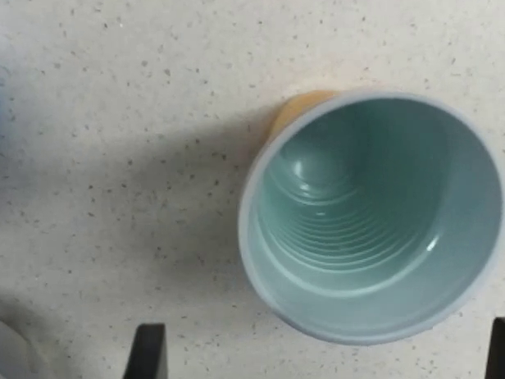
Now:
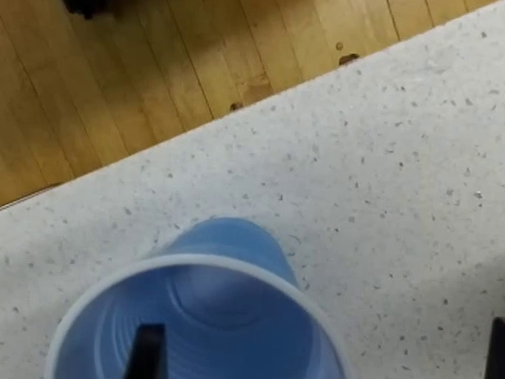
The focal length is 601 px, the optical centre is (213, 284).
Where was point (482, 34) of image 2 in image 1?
out of view
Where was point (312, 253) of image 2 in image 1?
[20, 88]
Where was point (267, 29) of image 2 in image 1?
out of view
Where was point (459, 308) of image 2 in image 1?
[141, 172]
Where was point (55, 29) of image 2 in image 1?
out of view
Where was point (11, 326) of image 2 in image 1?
out of view
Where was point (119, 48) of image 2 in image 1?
out of view
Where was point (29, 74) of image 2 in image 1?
out of view
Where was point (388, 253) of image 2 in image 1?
[87, 105]
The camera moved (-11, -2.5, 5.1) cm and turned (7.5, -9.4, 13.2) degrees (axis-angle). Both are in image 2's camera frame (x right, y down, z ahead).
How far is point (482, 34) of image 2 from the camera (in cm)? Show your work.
Same point in image 1: out of view, so can't triangulate
Depth ≈ 24.9 cm
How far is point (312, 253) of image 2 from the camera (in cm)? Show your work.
Same point in image 1: (20, 88)
Lens distortion: small
Corrected for the turn = (20, 88) rotated by (-7.5, 9.4, -13.2) degrees = (100, 212)
Shift in x = 100 - 312 = -212 px
Pixels from centre = 100 - 213 = -113 px
Depth = (focal length · move right - pixels from centre · move ahead) / shift = (601 · (-11) - (-113) · 5.1) / (-212) = (-6611 - (-576.3)) / (-212) = -6034.7 / (-212) = 28.5 cm
